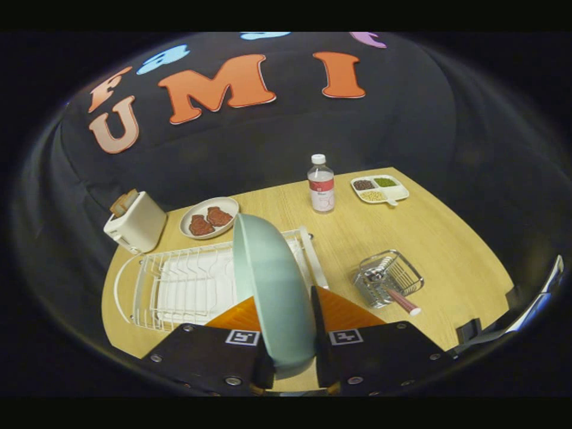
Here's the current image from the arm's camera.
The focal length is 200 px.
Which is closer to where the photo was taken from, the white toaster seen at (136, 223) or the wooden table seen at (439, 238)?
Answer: wooden table
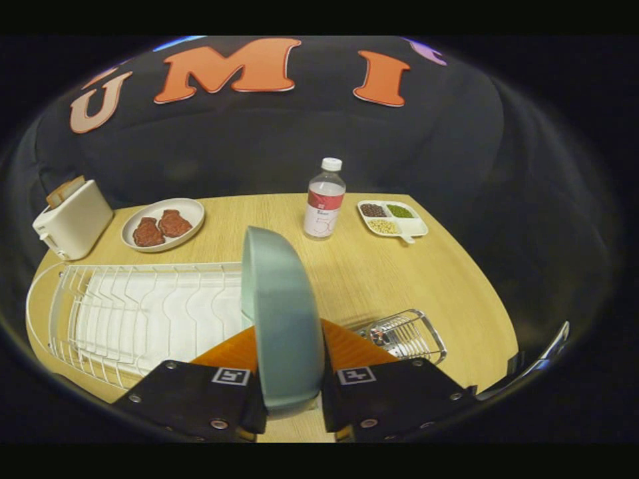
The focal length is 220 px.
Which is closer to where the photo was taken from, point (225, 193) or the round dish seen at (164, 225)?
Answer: round dish seen at (164, 225)
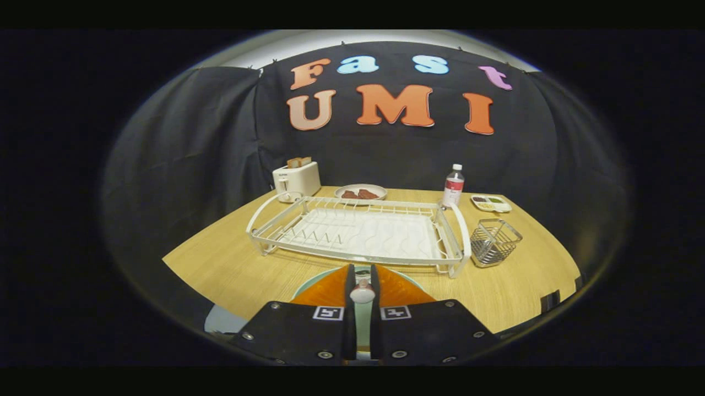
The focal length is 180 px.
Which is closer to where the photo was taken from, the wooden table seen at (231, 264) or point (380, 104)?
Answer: wooden table seen at (231, 264)
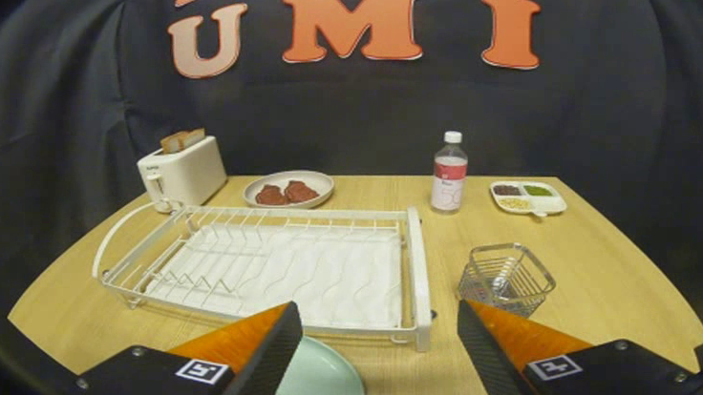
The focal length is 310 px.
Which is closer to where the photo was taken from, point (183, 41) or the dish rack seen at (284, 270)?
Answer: dish rack seen at (284, 270)
